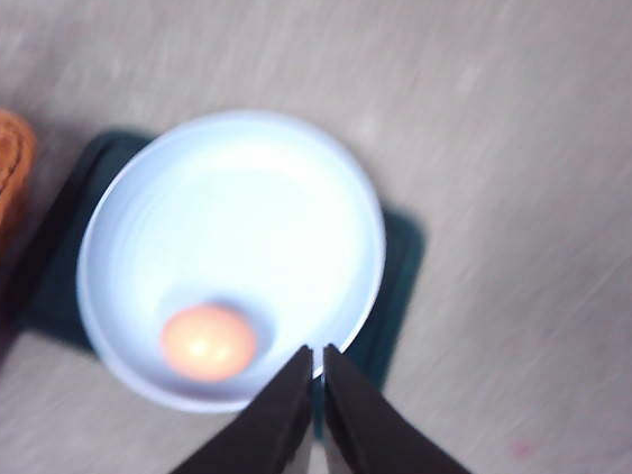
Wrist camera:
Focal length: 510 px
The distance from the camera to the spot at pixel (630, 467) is 0.30 m.
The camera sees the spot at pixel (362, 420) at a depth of 0.09 m.
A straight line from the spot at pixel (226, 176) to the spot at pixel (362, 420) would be 0.31 m long.
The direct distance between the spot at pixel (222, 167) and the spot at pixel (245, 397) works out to 0.16 m.
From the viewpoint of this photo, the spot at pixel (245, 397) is 0.31 m away.
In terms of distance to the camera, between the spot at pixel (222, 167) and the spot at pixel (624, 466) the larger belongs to the spot at pixel (222, 167).
